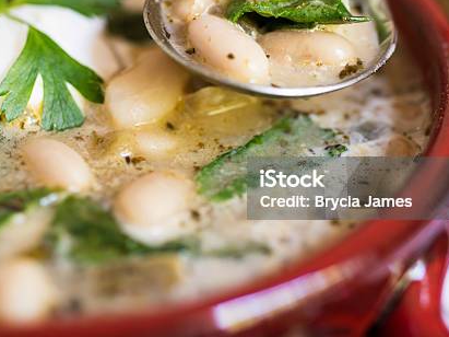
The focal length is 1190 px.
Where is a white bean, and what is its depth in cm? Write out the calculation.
Location: (307, 48)
Edge pixels: (259, 43), (355, 51)
Apparent size = √((355 − 259)² + (51 − 43)²) = 96 px
True size ≈ 1.8 cm
Distance = focal length × true size / apparent size = 1190 × 1.8 / 96 = 22.3 cm
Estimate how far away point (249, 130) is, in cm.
22.7
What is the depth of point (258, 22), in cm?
22.5
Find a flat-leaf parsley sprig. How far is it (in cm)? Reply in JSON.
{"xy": [38, 44], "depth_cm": 22.5}
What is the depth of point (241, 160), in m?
0.217
